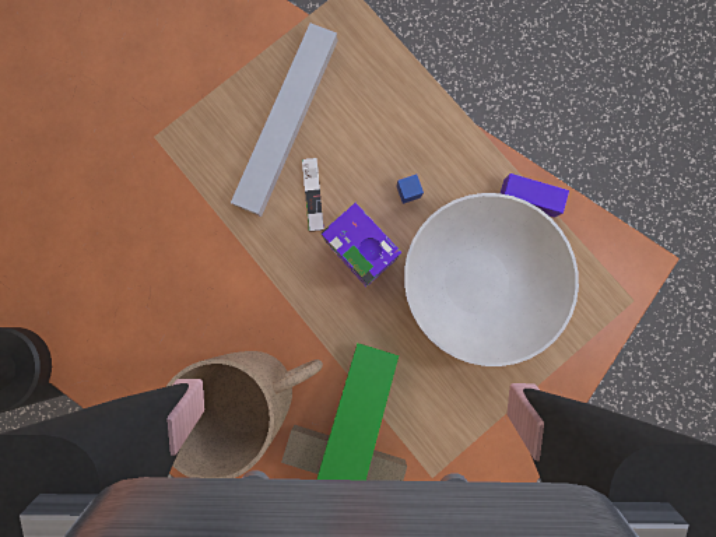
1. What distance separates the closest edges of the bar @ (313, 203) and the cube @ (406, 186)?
approx. 8.7cm
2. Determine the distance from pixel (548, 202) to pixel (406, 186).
approx. 15.5cm
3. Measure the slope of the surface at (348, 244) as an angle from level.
approx. 0 deg
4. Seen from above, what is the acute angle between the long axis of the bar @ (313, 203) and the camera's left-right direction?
approx. 84 deg
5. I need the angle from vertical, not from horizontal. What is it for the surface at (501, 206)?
approx. 24 deg
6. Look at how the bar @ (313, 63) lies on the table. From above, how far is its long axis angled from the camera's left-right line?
approx. 68 deg
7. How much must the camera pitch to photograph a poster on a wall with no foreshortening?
approx. 84 deg
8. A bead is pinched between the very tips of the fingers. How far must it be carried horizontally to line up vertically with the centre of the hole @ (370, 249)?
approx. 8.6cm
